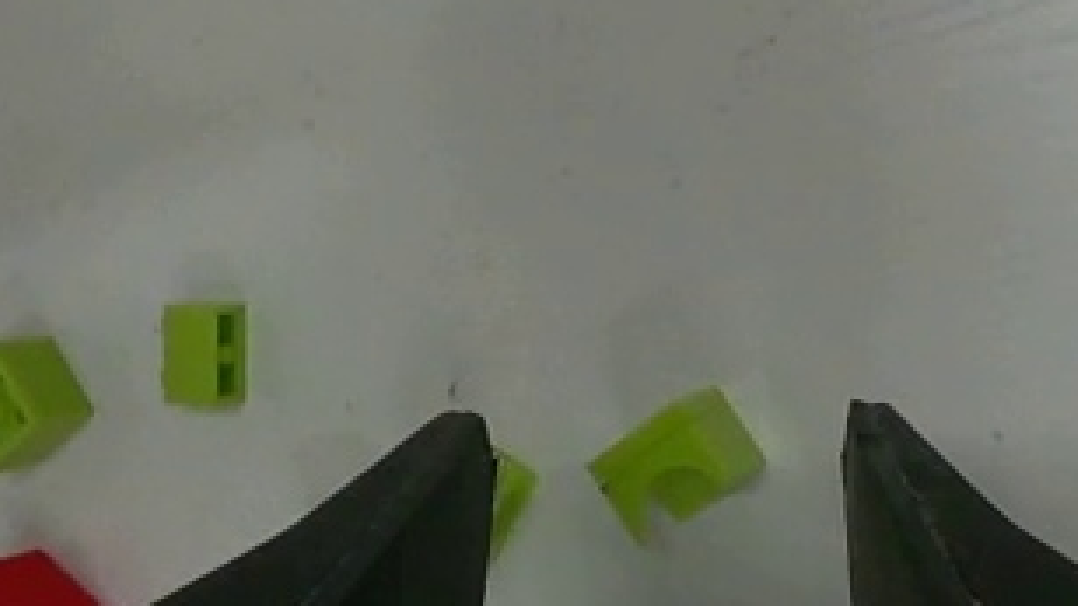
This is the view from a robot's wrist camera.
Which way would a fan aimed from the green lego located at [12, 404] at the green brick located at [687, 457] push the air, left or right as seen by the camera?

right

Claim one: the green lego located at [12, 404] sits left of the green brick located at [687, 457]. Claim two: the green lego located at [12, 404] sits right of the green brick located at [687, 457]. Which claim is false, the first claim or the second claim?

the second claim

